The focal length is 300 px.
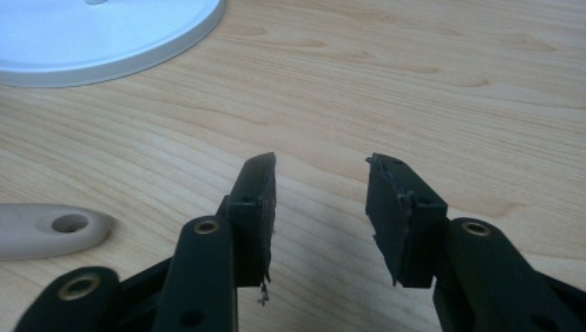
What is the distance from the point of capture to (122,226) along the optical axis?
0.14 meters

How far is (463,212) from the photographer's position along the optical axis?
0.14 m

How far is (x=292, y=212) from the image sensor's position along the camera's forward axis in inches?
5.65

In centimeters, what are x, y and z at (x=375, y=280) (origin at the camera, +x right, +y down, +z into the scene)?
(3.4, 4.8, 12.5)

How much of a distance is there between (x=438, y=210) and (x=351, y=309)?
0.07 m

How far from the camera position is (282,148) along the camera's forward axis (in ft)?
0.55

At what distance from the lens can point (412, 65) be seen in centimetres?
21.5

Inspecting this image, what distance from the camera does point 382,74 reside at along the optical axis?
20.9 cm

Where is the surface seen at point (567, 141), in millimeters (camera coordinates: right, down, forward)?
(158, -14, 171)

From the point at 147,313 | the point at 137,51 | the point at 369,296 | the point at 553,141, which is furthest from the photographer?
the point at 137,51

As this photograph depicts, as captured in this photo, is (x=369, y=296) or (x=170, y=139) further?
(x=170, y=139)

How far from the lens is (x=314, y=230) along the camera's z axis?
13.8 centimetres

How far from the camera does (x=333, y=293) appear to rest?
121 mm

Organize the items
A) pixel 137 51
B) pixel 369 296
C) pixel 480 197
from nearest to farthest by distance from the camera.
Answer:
1. pixel 369 296
2. pixel 480 197
3. pixel 137 51

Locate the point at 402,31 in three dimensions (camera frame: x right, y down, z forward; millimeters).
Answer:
(90, -110, 244)

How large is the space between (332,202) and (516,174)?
0.328 ft

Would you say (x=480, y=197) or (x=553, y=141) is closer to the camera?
(x=480, y=197)

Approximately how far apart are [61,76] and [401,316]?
0.784 feet

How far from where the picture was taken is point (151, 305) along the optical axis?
0.206ft

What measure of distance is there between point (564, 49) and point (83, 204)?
0.34m

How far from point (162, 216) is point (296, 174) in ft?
0.22

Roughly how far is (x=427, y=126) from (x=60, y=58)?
243 mm

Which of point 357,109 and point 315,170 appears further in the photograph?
point 357,109
